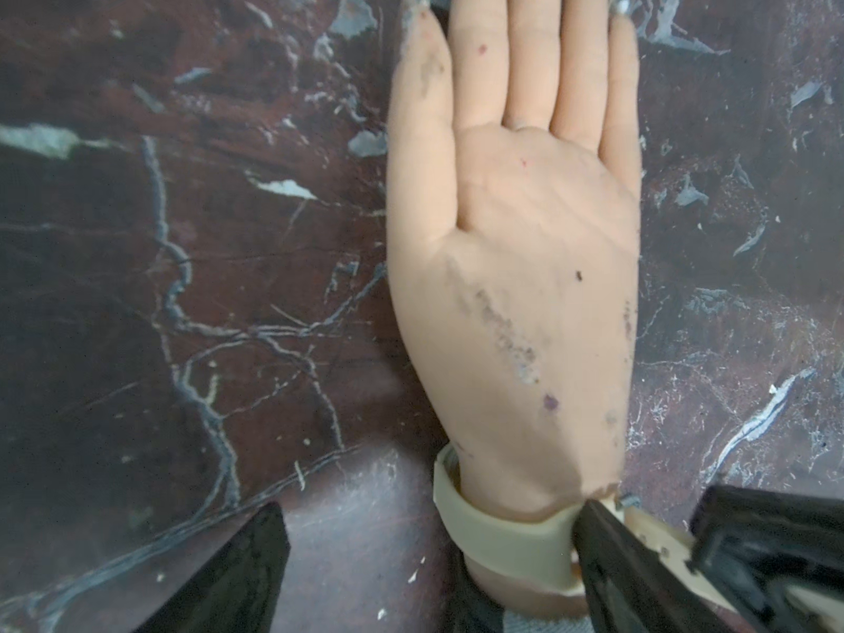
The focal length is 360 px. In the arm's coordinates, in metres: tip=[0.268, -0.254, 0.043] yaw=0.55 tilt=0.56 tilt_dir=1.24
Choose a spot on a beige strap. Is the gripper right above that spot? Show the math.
Beige strap: pixel (504, 542)
Where the gripper would land: (391, 463)
Offset right in the picture ≈ 0.018 m
Offset up in the picture ≈ -0.007 m
Picture right, in the arm's axes = (cos(yaw), sin(yaw)) = (cos(0.55), sin(0.55)) = (0.853, 0.523)
Picture up, in the arm's axes = (-sin(yaw), cos(yaw)) = (-0.523, 0.853)
Move = offset right · picture right + offset up · picture up = 0.018 · (0.853, 0.523) + (-0.007) · (-0.523, 0.853) = (0.019, 0.003) m
Target = tip + move = (0.268, -0.254) + (0.019, 0.003) = (0.287, -0.251) m
Length of the move = √(0.019² + 0.003²) = 0.019 m
Lined up (within 0.02 m)? 0.019 < 0.02, so yes
